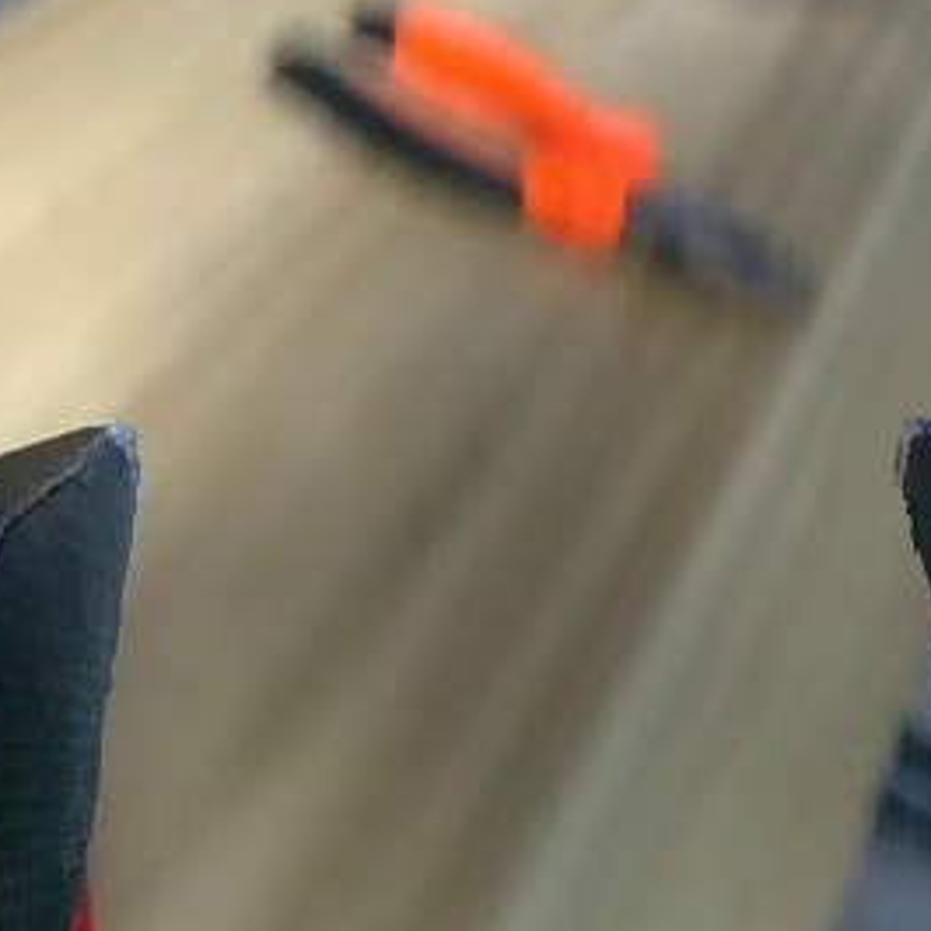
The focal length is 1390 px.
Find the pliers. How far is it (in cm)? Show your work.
Location: (421, 82)
Edges: (344, 39), (806, 288)
Size in the image = √((806 − 344)² + (288 − 39)²) = 525 px
Physical size ≈ 14.9 cm
Distance = focal length × physical size ÷ size in the image = 1390 × 14.9 ÷ 525 = 39.4 cm
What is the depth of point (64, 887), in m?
0.084
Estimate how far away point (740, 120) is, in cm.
41.0
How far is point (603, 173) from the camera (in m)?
0.364
